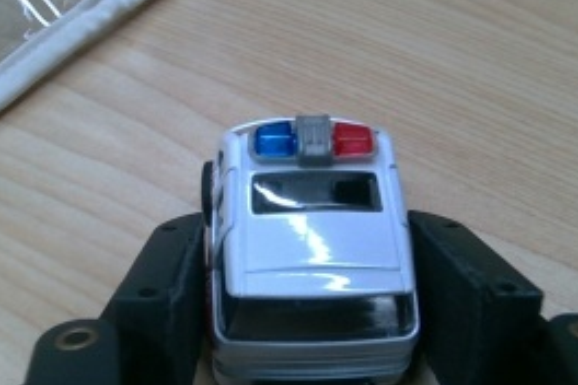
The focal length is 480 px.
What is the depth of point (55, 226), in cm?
12.0
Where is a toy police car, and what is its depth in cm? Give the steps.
Location: (314, 302)
Edges: (205, 261), (411, 249)
Size in pixels = sqrt((411 - 205)^2 + (261 - 249)^2) = 206 px
True size ≈ 3.5 cm
Depth = focal length * true size / size in pixels = 480 * 3.5 / 206 = 8.2 cm
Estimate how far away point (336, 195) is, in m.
0.084
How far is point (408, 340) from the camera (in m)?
0.075
